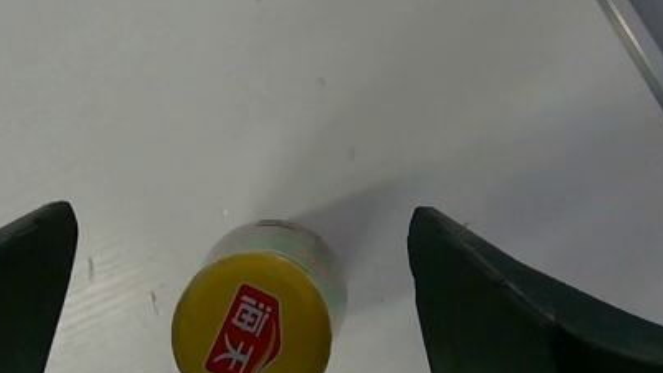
1. how far r the fingers from the yellow cap located at x=251, y=321
Answer in cm.
2.7 centimetres.
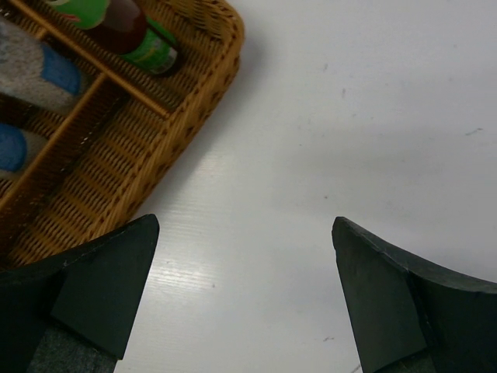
2. how far r the fingers from the wicker tray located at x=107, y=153
Answer in cm.
27.5 centimetres.
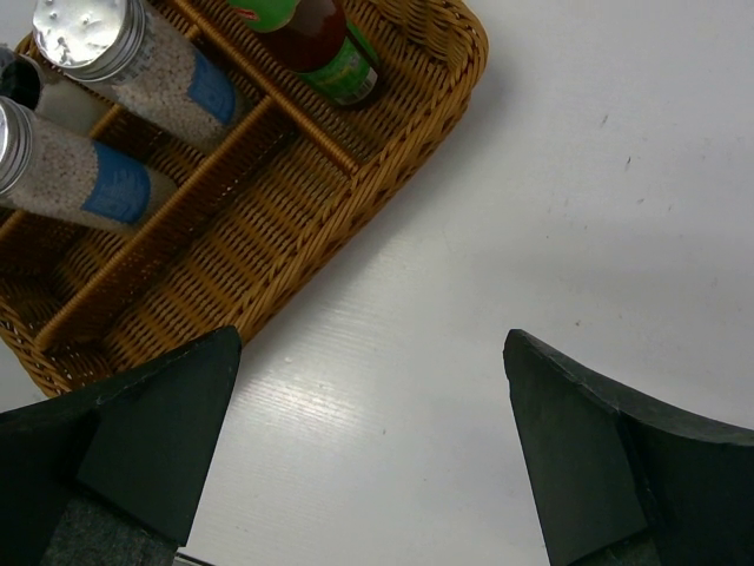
3. how far r the fingers from the red sauce bottle
Answer in cm.
19.5 centimetres.
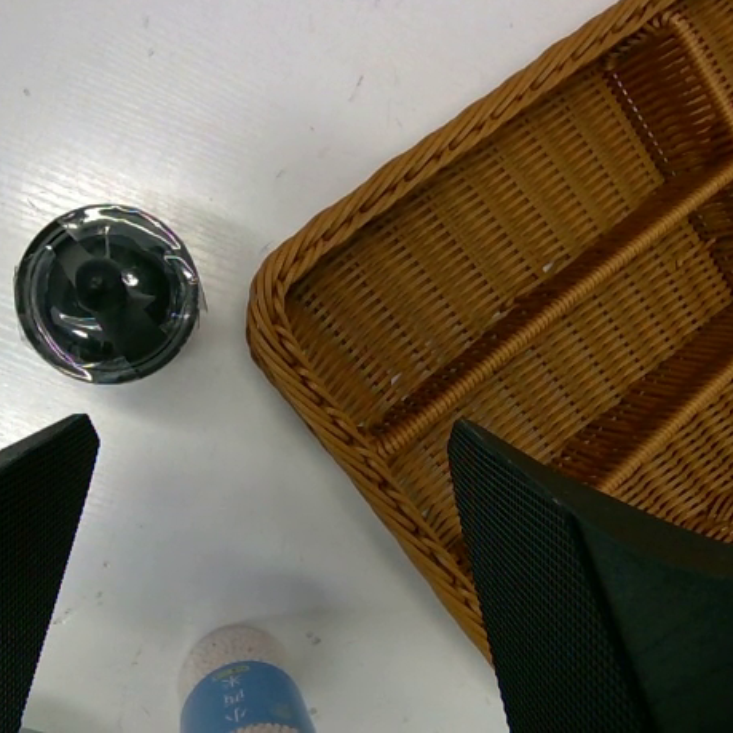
4. how far r the fingers from the wicker tray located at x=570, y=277
Answer in cm.
23.1 centimetres.
